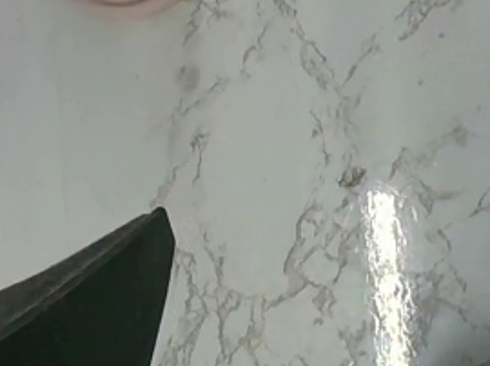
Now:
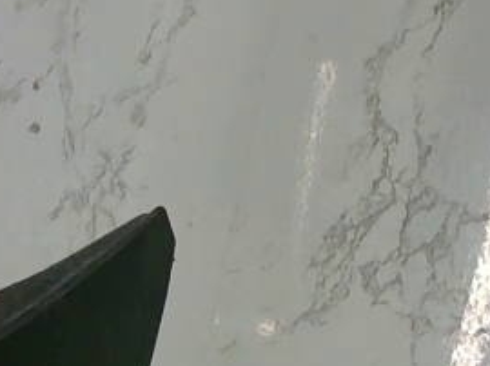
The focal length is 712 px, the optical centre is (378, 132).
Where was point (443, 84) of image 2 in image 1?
[216, 202]
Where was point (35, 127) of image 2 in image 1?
out of view
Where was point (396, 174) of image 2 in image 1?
[202, 289]
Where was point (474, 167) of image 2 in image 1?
[260, 261]
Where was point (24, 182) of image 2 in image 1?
out of view
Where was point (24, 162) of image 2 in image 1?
out of view
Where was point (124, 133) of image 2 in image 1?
out of view
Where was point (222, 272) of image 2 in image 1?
out of view
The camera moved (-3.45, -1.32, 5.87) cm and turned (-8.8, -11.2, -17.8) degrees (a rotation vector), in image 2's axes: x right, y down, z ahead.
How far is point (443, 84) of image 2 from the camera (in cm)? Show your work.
In image 1: (216, 202)
Lens distortion: small
Without the rotation = (216, 202) rotated by (8.8, 11.2, 17.8) degrees = (359, 63)
Parallax in x = 359 - 443 = -84 px
Pixels from centre = 359 - 378 = -19 px
Depth = (focal length * move right - pixels from centre * move ahead) / parallax = (712 * (-3.45) - (-19) * 5.87) / (-84) = (-2456.4 - (-111.53)) / (-84) = -2344.87 / (-84) = 27.9 cm
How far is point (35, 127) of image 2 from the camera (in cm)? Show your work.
In image 1: out of view, so can't triangulate
Depth ~ 41.9 cm
